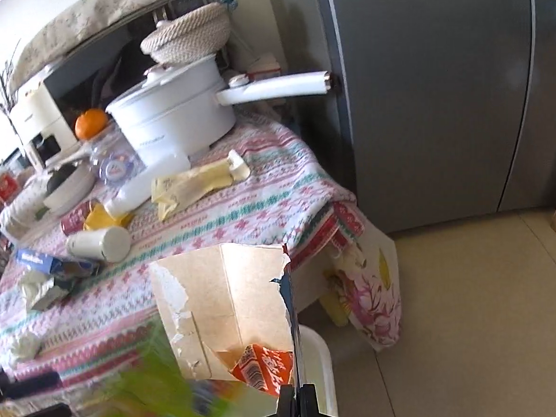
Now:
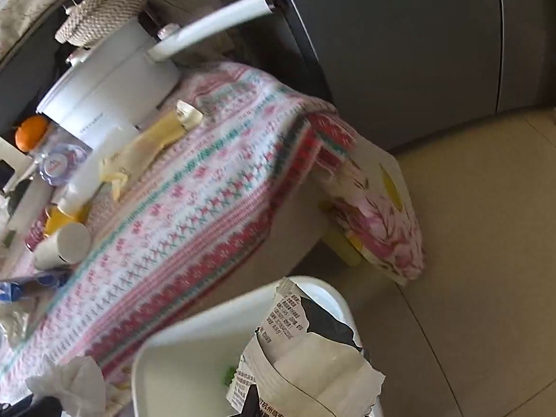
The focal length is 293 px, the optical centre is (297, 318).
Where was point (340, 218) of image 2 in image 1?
[338, 286]
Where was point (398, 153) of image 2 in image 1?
[397, 237]
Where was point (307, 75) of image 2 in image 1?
[340, 152]
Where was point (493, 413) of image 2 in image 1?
out of view
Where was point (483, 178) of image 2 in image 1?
[470, 269]
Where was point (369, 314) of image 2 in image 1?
[345, 371]
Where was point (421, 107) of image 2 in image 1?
[429, 199]
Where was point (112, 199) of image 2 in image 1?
[157, 218]
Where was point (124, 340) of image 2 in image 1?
[145, 338]
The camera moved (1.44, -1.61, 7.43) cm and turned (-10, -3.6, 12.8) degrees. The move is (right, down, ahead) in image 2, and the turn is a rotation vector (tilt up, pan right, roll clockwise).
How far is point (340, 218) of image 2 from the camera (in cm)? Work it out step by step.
In image 1: (338, 286)
Lens distortion: small
Corrected for the turn = (338, 286) rotated by (10, 3.6, -12.8) degrees = (344, 222)
Shift in x = 344 − 340 = 4 px, too small to triangulate
Depth by eye ≈ 36.2 cm
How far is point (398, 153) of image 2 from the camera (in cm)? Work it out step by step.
In image 1: (397, 237)
Lens distortion: too large to triangulate
Depth by eye ≈ 53.4 cm
